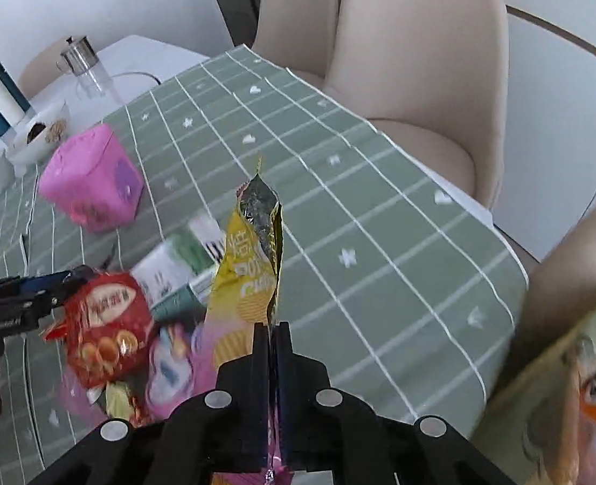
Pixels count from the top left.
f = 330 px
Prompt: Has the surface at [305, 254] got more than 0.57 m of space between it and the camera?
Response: no

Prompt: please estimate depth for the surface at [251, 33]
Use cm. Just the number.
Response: 160.3

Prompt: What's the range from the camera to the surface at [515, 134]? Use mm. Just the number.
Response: 761

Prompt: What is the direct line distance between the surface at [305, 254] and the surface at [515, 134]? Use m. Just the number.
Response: 0.856

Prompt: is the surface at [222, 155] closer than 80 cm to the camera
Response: yes

